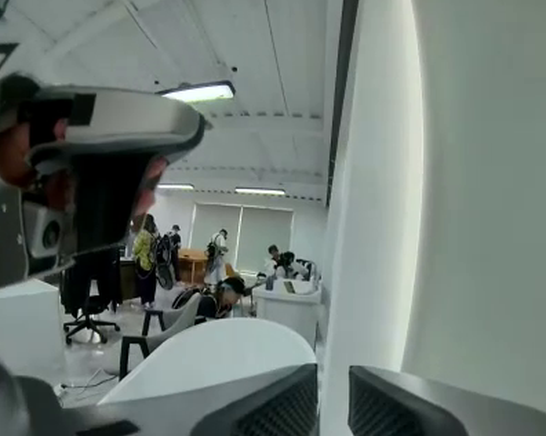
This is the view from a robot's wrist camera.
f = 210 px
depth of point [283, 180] 168.7 inches
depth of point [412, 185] 16.2 inches
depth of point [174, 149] 5.4 inches
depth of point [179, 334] 35.4 inches
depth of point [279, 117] 105.3 inches
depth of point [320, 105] 90.8 inches
